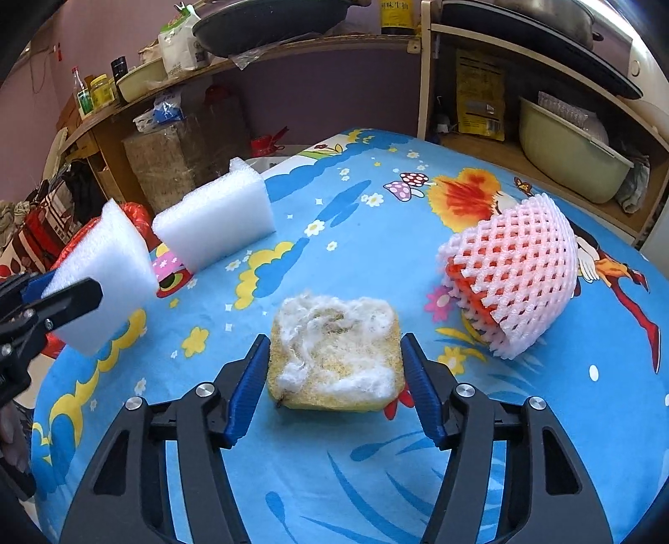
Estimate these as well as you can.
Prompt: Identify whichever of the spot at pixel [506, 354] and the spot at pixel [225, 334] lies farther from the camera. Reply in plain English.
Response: The spot at pixel [225, 334] is further away.

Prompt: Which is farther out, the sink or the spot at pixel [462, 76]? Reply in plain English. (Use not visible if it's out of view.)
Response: not visible

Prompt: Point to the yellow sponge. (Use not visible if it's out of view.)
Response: [334, 360]

